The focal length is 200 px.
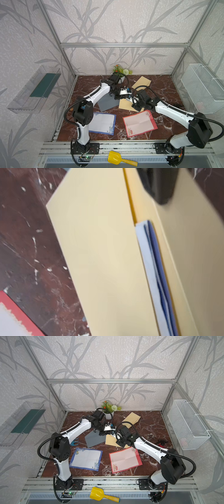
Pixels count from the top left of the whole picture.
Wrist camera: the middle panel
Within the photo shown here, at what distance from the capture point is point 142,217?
0.298 ft

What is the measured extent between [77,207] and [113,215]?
0.165ft

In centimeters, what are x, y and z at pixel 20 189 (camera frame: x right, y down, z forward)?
(-8.9, -5.7, 21.9)

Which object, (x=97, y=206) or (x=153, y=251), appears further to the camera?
(x=97, y=206)

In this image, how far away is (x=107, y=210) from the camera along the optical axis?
117 millimetres

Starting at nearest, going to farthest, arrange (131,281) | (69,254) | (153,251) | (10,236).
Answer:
(153,251) < (131,281) < (69,254) < (10,236)

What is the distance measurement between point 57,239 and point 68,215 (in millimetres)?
50

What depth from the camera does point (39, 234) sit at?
21.3cm

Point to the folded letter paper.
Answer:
[157,284]

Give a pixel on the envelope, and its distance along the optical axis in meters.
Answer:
(103,255), 0.133 meters

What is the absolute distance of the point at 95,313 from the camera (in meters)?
0.171

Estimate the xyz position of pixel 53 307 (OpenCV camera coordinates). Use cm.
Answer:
(-5.5, 5.0, 20.3)

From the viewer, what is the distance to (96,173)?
120 millimetres

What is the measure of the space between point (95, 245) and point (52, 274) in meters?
0.085

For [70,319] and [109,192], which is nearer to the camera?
[109,192]

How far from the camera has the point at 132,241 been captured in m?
0.099

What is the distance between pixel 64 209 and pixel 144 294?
105 mm

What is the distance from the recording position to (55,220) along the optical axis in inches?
7.90

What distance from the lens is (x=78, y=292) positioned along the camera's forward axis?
19.5 centimetres
